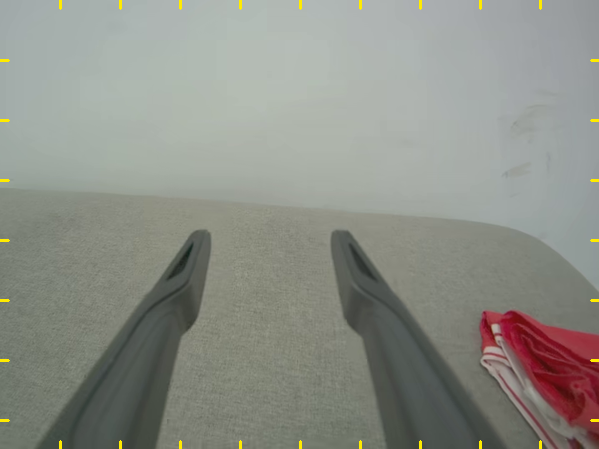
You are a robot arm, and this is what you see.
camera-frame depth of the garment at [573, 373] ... 8.4 in.
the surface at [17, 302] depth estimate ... 10.6 in.
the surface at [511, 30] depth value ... 19.5 in.
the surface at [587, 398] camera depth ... 7.3 in.
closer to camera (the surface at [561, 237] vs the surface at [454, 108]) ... The surface at [454, 108].
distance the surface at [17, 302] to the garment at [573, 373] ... 18.2 in.
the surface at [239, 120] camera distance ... 22.9 in.
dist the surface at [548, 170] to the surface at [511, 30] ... 10.6 in.
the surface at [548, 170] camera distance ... 24.0 in.
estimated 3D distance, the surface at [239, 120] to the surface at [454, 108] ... 15.2 in.
